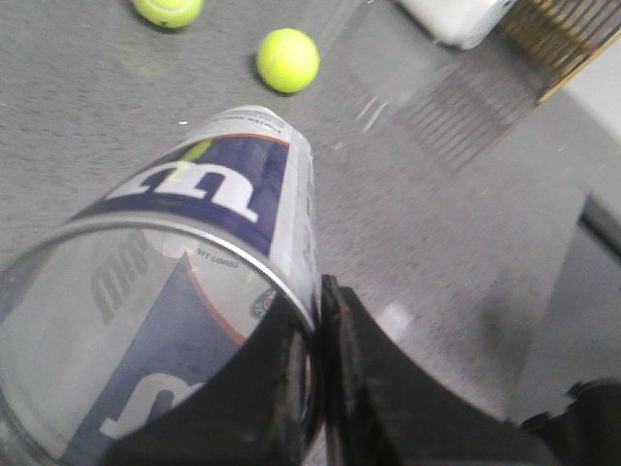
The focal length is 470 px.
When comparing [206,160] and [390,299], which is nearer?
[206,160]

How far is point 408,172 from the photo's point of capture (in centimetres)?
57.3

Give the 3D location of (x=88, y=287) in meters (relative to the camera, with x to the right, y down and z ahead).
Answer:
(-0.068, 0.023, 0.147)

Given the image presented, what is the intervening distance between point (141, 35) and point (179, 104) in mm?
92

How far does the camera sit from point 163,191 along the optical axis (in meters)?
0.118

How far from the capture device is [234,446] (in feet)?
0.191

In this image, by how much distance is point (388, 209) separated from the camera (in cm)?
50.8

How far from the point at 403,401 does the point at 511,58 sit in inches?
48.65

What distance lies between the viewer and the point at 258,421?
0.212 ft

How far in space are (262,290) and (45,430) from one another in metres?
0.071

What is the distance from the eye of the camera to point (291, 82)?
1.700ft

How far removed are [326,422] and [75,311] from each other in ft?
0.270

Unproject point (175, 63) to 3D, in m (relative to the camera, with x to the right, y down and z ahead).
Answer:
(-0.133, -0.145, 0.469)

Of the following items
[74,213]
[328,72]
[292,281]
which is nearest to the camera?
[292,281]

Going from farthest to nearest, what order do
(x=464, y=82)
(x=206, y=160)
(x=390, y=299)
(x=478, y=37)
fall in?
(x=478, y=37)
(x=464, y=82)
(x=390, y=299)
(x=206, y=160)

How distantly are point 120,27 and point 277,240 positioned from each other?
0.426 m

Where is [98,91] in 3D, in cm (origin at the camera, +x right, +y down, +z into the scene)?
(-17.6, -9.9, 39.6)

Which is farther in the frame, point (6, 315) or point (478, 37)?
point (478, 37)

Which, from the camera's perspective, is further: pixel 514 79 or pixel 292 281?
pixel 514 79

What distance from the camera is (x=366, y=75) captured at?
0.677m

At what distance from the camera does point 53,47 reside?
0.399 meters

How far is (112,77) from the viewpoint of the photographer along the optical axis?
0.414 metres

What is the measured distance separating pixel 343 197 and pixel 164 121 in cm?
18.4
